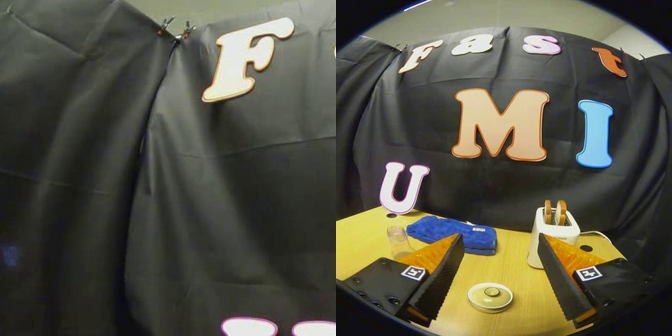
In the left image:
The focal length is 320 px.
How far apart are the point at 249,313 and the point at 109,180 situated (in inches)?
19.26

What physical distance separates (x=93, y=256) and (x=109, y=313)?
0.483 feet

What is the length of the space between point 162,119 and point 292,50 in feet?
1.359

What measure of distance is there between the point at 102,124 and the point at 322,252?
66.0cm

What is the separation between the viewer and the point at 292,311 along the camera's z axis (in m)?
0.545

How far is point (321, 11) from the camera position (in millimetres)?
798

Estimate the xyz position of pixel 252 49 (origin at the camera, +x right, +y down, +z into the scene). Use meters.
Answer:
(0.211, -0.409, 0.886)

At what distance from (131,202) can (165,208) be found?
103 millimetres

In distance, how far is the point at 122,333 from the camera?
2.252 feet

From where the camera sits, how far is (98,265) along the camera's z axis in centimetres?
71.4

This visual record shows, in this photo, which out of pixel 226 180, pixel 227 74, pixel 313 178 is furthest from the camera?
pixel 227 74

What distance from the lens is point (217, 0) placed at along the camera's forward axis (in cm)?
122.0

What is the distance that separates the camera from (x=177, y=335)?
0.677 meters

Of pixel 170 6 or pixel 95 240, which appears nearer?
pixel 95 240

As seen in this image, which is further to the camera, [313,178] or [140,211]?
[140,211]

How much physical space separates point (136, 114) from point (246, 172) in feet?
1.346

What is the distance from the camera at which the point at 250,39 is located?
92.0 centimetres

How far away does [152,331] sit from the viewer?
700mm

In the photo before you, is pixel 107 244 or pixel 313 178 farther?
pixel 107 244

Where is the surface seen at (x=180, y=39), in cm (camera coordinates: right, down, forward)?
(-1.5, -55.4, 116.4)

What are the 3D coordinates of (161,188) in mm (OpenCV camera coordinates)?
(-16, 58, 804)

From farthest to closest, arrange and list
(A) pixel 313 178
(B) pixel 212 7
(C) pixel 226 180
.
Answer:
(B) pixel 212 7 → (C) pixel 226 180 → (A) pixel 313 178

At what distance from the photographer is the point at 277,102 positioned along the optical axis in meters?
0.715
